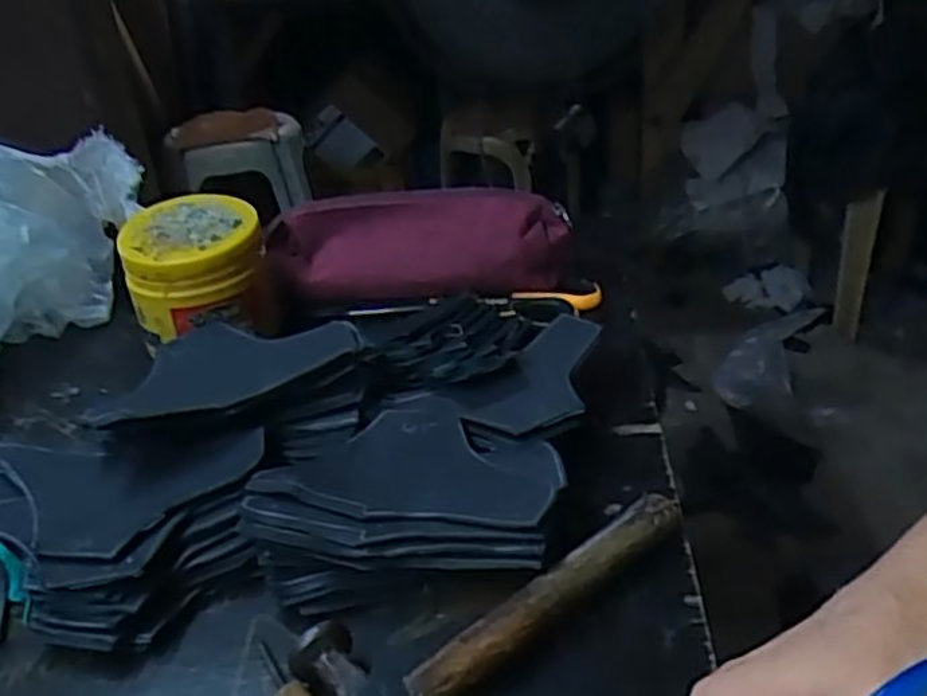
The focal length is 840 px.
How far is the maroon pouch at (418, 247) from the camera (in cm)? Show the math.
Endpoints: (268, 255), (571, 235)
Real size ≈ 24.0 cm
Size in pixels = sqrt((571 - 268)^2 + (255 - 235)^2) = 304 px
Distance = focal length * real size / size in pixels = 840 * 24.0 / 304 = 66.3 cm
